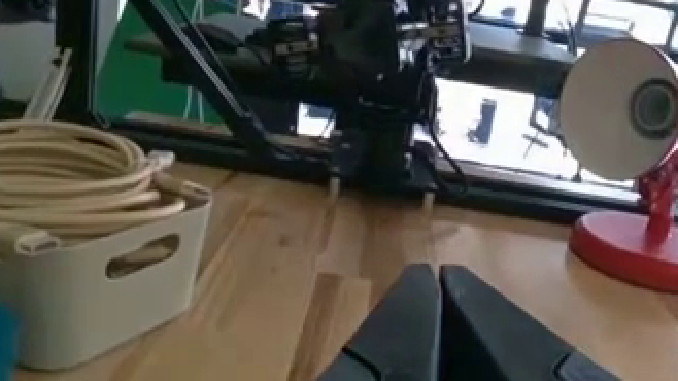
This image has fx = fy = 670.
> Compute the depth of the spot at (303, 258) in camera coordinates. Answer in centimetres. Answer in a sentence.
The spot at (303, 258) lies at roughly 57.8 cm from the camera.
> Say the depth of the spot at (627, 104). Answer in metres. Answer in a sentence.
Along the camera's viewing axis, the spot at (627, 104) is 0.606 m out.
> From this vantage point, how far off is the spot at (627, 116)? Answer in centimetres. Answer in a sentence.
The camera is separated from the spot at (627, 116) by 60.5 cm.
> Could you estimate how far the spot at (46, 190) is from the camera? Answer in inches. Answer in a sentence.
The depth of the spot at (46, 190) is 15.3 in.
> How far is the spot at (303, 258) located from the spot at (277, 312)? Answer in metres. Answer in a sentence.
The direct distance between the spot at (303, 258) and the spot at (277, 312) works out to 0.094 m.
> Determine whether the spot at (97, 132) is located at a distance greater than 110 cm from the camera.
No.
